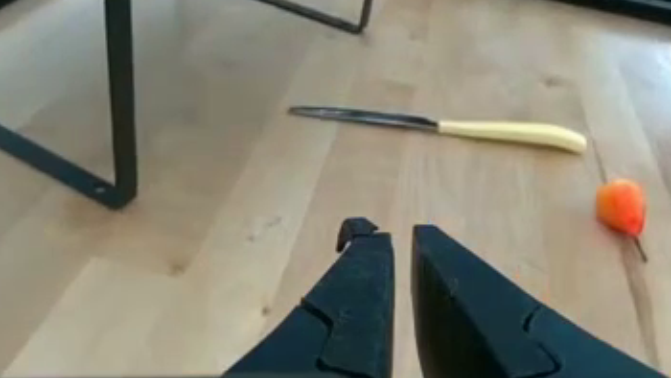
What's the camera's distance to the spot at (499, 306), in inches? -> Depth: 3.0 in.
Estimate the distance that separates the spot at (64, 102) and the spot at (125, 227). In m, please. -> 0.132 m or so.
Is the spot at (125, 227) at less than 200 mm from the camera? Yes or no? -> no
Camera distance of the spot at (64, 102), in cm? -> Looks like 41.4 cm.
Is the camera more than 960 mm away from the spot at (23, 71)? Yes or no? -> no
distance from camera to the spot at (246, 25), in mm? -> 544 mm.
